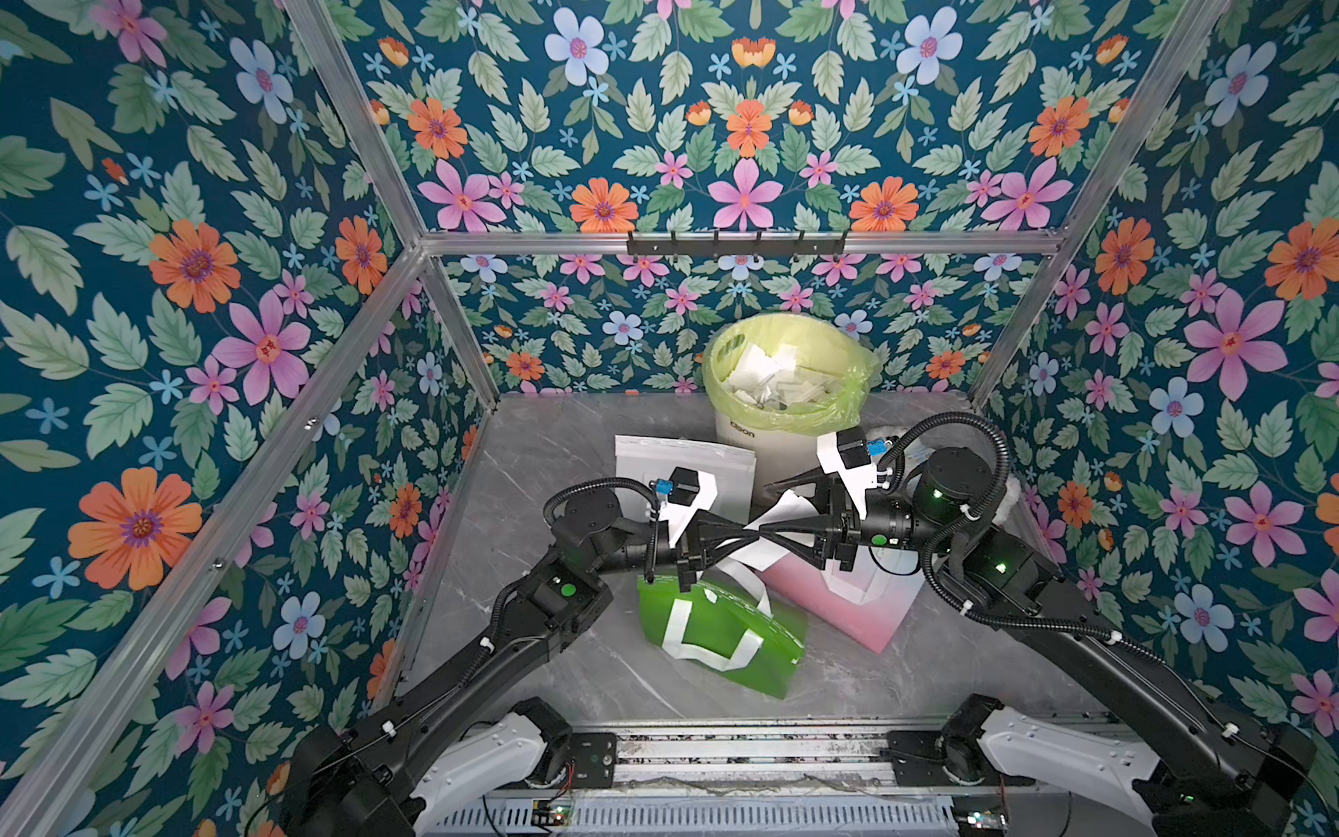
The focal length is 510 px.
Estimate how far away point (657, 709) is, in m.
0.804
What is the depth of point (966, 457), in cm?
48.5
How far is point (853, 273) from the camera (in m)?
1.022
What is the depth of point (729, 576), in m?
0.761
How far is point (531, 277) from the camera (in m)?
1.020
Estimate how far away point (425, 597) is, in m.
0.972
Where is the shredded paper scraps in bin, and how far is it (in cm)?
(777, 379), 101.8 cm
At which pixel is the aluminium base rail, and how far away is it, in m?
(721, 758), 0.764 m
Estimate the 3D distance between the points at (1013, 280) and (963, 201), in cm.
22.9
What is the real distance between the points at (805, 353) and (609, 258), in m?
0.422
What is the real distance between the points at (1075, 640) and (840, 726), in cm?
45.9
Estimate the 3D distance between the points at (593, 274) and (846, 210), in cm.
49.7
